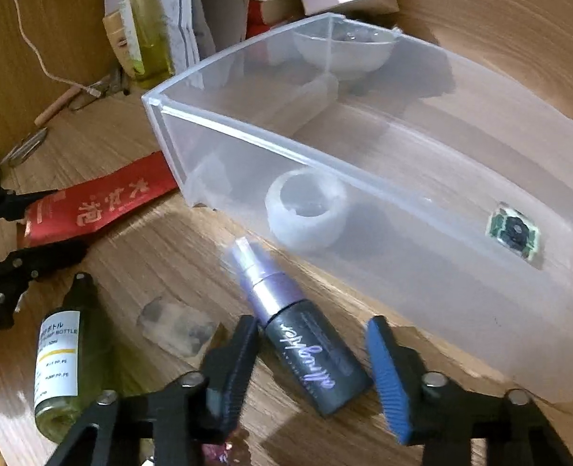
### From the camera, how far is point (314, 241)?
126 mm.

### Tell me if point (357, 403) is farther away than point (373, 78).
No.

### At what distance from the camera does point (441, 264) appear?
82 mm.

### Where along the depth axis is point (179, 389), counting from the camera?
69 mm.

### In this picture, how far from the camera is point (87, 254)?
162 mm.

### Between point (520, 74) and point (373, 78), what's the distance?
163 mm.

